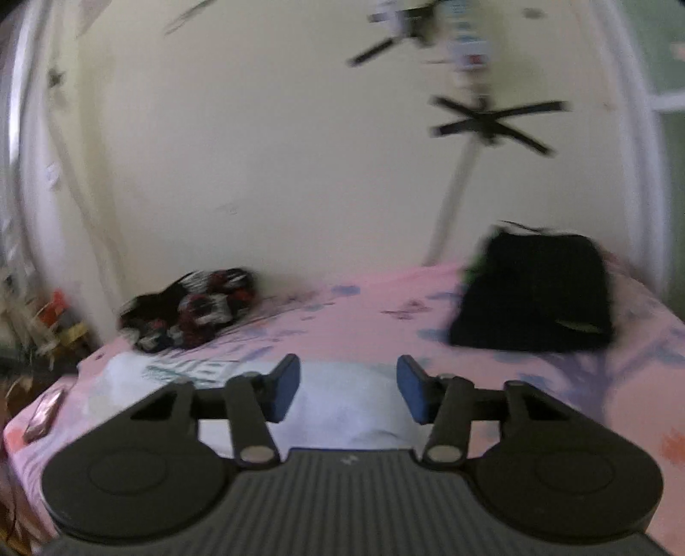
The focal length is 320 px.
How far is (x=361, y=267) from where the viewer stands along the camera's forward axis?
58.6 centimetres

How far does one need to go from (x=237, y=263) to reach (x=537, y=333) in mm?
592

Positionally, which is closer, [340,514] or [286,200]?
[340,514]

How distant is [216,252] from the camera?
0.672 meters

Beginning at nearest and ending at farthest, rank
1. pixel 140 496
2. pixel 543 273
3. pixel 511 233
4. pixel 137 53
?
1. pixel 140 496
2. pixel 543 273
3. pixel 511 233
4. pixel 137 53

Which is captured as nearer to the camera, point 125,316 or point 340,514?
point 340,514

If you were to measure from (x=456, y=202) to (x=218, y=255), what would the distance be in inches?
20.11

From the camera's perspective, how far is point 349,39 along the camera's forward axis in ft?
1.397

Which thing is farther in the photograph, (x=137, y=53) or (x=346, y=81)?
(x=137, y=53)

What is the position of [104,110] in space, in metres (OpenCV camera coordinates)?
(-0.745, -0.521, 0.625)

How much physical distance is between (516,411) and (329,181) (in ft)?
1.716

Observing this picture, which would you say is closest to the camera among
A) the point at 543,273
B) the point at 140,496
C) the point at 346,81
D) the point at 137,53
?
the point at 140,496

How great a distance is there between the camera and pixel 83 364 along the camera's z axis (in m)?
0.554

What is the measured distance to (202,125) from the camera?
56.3 centimetres

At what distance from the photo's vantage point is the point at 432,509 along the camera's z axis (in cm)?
4.2

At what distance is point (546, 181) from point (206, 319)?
2.057 feet

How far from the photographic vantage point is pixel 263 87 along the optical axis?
500 mm

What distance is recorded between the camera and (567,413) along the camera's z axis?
0.212 feet

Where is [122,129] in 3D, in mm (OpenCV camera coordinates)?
(-633, -425, 628)

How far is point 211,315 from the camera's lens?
0.543 metres

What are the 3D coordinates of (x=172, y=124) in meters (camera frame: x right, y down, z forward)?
(-0.417, -0.369, 0.583)

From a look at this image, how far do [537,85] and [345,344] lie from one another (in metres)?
0.495

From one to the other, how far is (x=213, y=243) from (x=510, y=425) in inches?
27.83
